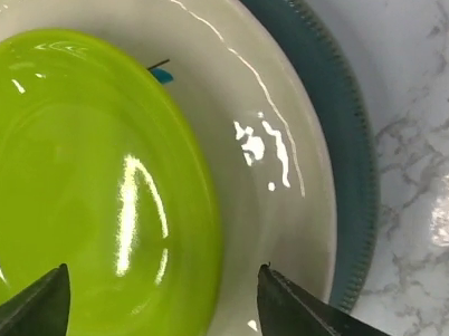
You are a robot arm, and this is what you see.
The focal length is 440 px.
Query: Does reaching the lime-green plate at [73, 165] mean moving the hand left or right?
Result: left
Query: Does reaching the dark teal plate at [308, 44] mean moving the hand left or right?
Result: right
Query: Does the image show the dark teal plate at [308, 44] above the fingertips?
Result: yes
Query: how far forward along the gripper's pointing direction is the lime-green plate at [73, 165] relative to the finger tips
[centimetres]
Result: about 5.2 cm
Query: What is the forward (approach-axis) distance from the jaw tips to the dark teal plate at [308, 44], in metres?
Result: about 0.066 m
